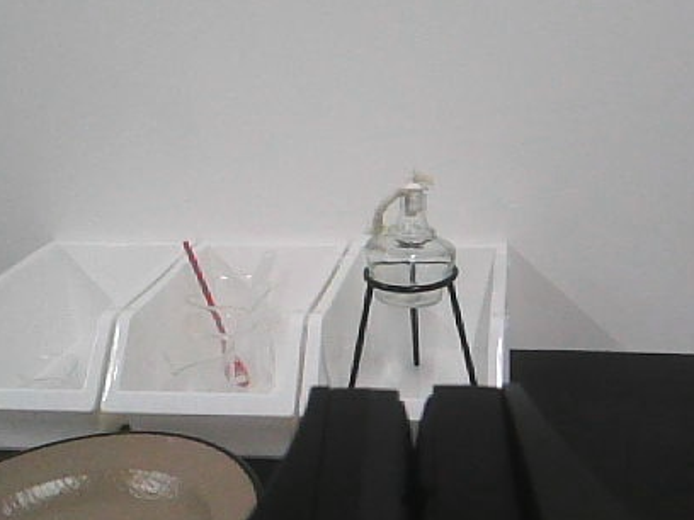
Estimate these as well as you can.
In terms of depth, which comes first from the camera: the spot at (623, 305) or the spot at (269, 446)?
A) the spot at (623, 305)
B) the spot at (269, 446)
B
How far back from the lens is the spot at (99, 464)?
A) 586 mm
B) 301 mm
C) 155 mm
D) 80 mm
A
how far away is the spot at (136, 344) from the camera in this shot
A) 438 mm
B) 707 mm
B
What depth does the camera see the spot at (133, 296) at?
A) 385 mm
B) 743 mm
B
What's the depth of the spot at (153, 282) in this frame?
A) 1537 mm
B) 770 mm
B
